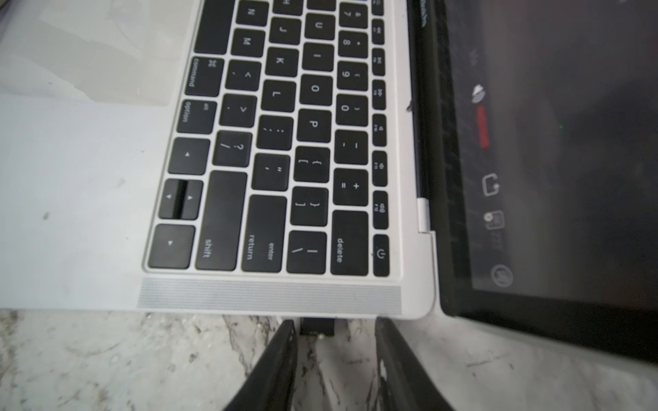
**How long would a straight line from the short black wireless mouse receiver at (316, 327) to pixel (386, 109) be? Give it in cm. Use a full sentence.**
In the real scene, the short black wireless mouse receiver at (316, 327) and pixel (386, 109) are separated by 10.2 cm, point to point.

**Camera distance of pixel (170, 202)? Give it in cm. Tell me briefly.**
The distance from the camera to pixel (170, 202) is 10.2 cm.

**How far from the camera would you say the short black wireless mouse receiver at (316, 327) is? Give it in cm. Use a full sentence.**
From the lens, the short black wireless mouse receiver at (316, 327) is about 9.6 cm away.

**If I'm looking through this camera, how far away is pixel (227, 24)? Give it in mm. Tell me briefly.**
The range from the camera to pixel (227, 24) is 123 mm.

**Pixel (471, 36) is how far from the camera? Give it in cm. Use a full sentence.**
From the viewpoint of this photo, pixel (471, 36) is 10.1 cm away.

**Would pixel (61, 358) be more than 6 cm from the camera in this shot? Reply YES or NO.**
YES

